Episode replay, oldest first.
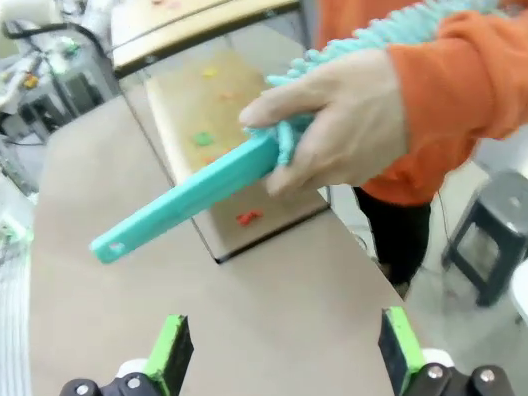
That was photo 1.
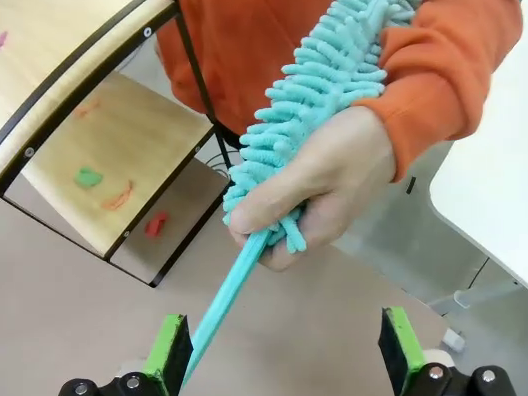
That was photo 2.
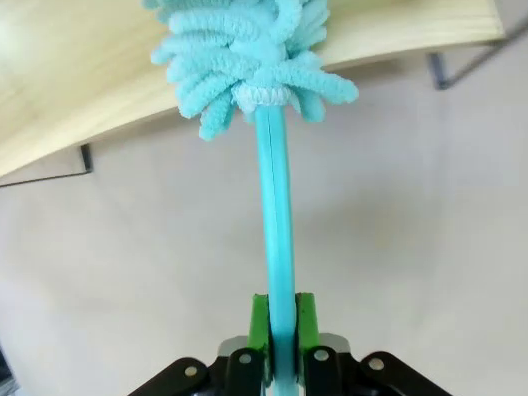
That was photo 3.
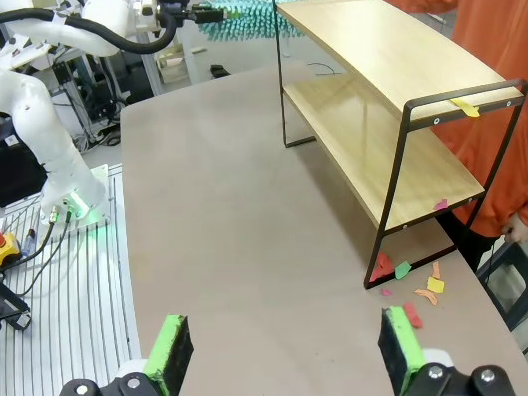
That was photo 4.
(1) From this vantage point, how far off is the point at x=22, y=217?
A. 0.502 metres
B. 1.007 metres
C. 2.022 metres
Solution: B.
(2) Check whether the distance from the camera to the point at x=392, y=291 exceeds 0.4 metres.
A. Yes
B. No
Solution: A.
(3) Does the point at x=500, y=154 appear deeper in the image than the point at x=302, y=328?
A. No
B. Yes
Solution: A.
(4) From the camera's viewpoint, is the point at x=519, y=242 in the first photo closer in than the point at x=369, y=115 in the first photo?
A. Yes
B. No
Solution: B.
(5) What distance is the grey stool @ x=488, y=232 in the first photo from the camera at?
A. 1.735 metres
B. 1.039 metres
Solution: B.
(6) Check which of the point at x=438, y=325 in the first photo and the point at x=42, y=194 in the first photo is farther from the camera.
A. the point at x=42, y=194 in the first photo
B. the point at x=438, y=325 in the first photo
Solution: B.
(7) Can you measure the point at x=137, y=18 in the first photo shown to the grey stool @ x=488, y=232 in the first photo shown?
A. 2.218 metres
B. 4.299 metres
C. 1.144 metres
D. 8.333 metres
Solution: C.
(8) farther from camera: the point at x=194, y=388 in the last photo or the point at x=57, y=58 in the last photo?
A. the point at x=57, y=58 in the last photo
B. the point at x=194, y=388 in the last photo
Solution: A.
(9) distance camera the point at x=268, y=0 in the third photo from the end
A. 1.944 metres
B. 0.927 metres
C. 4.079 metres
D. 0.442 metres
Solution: D.
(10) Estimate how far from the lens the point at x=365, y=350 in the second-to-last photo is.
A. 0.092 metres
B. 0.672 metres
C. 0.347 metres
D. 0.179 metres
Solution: C.
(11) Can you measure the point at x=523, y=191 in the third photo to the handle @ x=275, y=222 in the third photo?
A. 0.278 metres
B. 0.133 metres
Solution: A.
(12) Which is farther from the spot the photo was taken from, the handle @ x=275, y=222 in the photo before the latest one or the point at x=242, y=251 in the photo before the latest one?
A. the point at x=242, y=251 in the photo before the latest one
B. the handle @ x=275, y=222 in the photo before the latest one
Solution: A.
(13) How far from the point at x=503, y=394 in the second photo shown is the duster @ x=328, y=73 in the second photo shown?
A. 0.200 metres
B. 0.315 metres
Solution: A.
